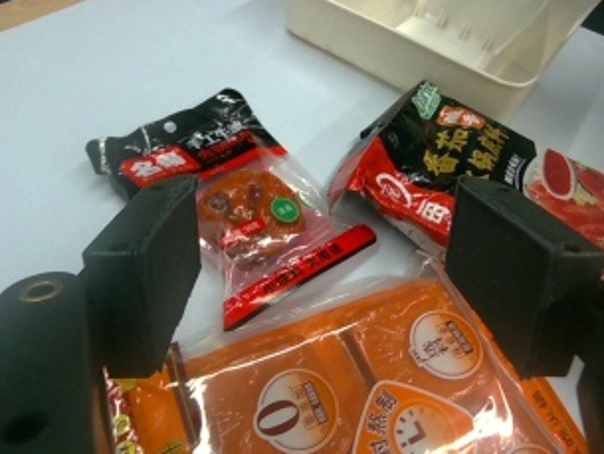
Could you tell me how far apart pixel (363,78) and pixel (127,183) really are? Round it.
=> My estimate is 22cm.
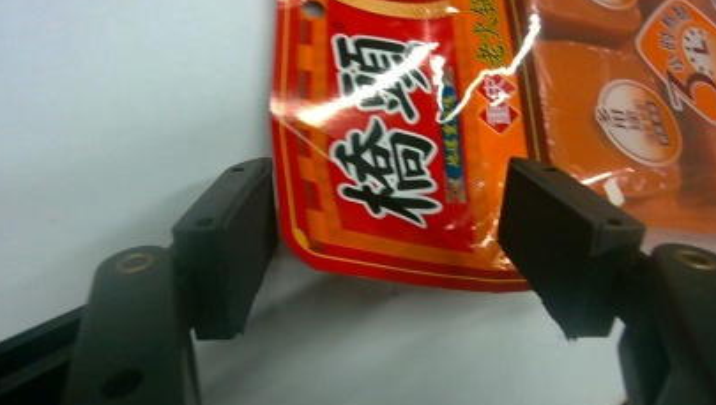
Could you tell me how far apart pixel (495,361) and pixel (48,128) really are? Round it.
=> My estimate is 14cm.
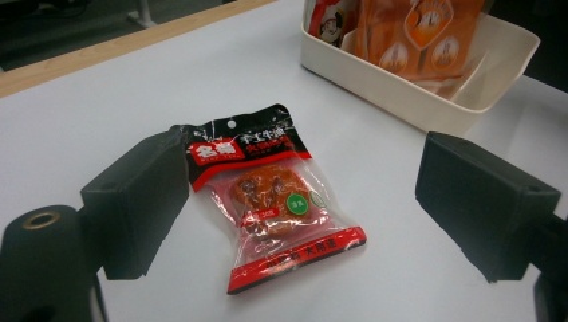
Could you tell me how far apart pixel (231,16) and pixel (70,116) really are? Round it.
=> My estimate is 29cm.
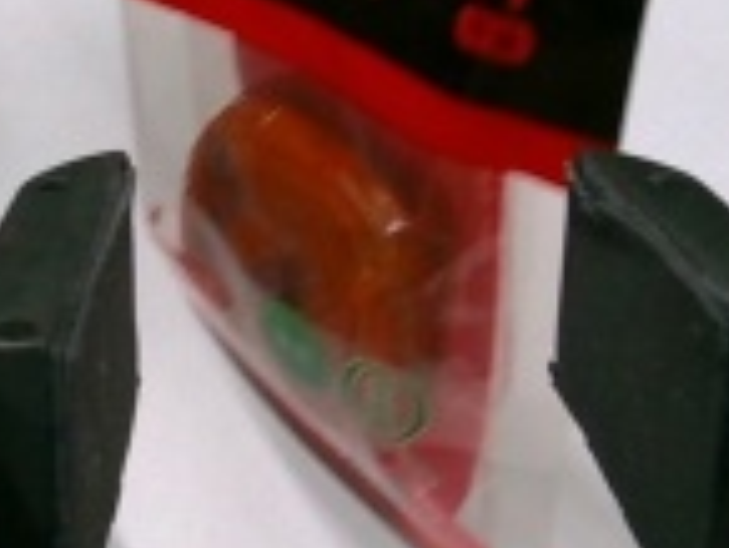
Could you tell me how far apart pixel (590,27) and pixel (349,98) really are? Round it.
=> My estimate is 4cm.
